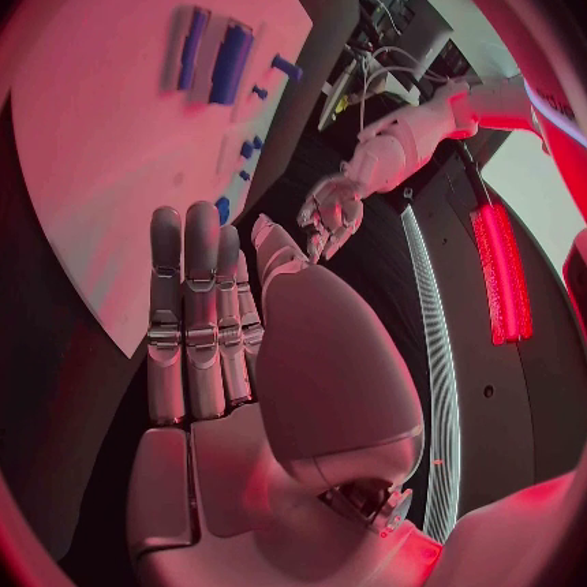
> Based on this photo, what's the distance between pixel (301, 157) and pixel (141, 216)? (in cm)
Estimated: 195.2cm.
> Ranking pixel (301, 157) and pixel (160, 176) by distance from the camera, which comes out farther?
Pixel (301, 157) is further away.
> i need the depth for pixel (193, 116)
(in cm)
The depth is 12.5cm.
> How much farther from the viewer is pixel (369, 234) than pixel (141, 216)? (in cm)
It's 185.2cm farther away.
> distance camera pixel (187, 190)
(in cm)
Estimated at 18.5cm.
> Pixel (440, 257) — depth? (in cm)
Its depth is about 191.7cm.
